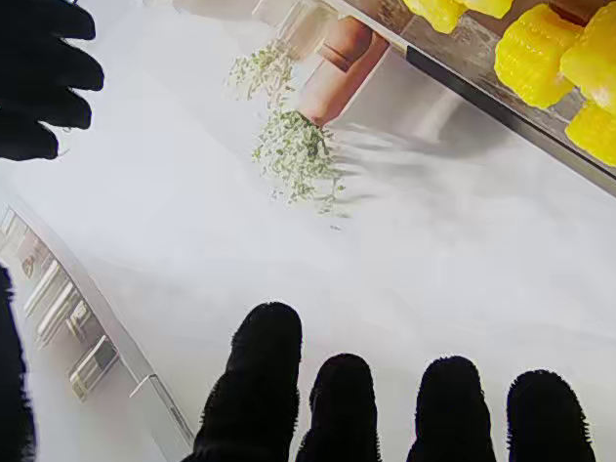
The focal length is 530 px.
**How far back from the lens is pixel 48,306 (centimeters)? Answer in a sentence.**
From the lens, pixel 48,306 is about 97.9cm away.

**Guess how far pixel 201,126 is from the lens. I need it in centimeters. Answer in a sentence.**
In this image, the depth of pixel 201,126 is roughly 92.8cm.

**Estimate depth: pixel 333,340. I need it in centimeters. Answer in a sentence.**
The distance between the lens and pixel 333,340 is 70.6cm.

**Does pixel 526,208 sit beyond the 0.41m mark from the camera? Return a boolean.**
true

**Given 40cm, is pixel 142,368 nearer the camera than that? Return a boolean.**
false

